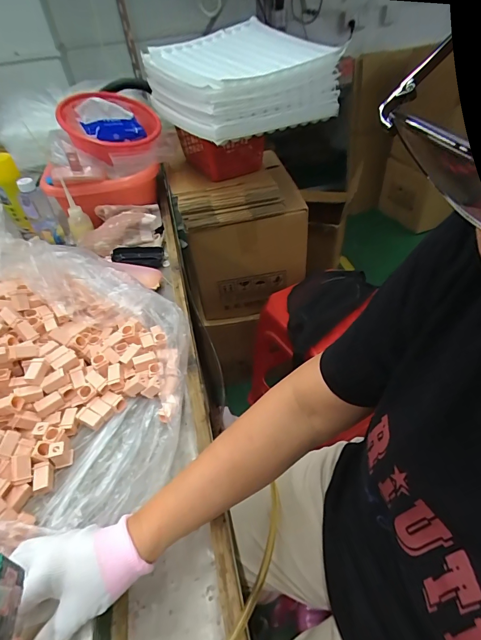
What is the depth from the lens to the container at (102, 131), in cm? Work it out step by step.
Opposite edges: (58, 124), (161, 125)
Real span across the view ≈ 24.1 cm
Apparent span = √((161 - 58)² + (125 - 124)²) = 103 px
Focal length ≈ 360 px
Distance = focal length · real span / apparent span = 360 · 24.1 / 103 = 84.2 cm
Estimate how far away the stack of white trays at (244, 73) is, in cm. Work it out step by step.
Opposite edges: (151, 97), (345, 51)
Real span across the view ≈ 45.0 cm
Apparent span = √((345 - 151)² + (97 - 51)²) = 199 px
Distance = focal length · real span / apparent span = 360 · 45.0 / 199 = 81.4 cm
